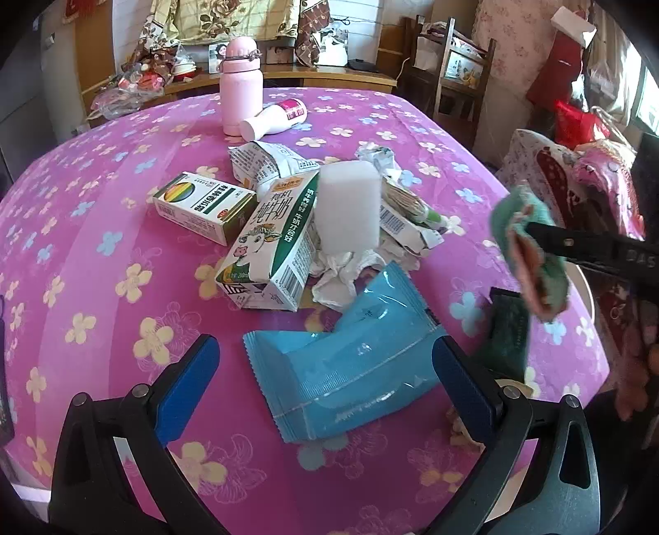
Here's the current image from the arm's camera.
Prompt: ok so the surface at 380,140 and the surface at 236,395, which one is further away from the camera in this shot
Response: surface at 380,140

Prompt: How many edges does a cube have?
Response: A cube has twelve edges.

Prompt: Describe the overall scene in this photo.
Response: A round table with a floral cloth holds a cluttered pile of boxes, wrappers, bottles and crumpled paper in a homely room. A dark gripper reaches in from the bottom, and another gripping tool on the right holds a crumpled cloth-like item. Behind the table are a wooden chair, a low wooden surface and patterned curtains.

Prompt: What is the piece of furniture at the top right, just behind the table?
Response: It is a wooden chair.

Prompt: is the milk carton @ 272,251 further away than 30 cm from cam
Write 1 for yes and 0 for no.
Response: 0

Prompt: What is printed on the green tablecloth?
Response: The tablecloth is pinkish purple rather than green, and it is printed with flowers.

